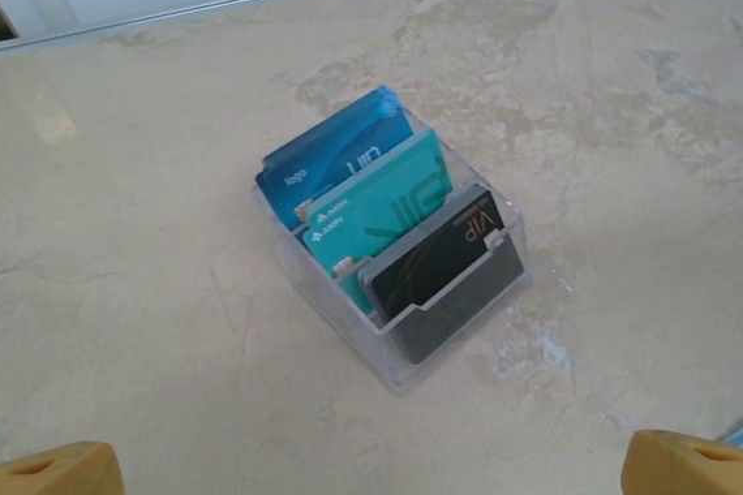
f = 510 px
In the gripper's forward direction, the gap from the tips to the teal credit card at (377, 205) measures 182 millimetres.
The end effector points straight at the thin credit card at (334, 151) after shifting 17 millimetres to the left and 12 millimetres up.
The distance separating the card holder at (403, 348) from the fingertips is 155 millimetres.
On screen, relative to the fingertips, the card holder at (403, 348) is higher.
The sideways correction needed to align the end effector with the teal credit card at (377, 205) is 6 millimetres to the right.
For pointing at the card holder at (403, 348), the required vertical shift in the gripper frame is down.
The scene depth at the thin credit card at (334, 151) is 268 millimetres.
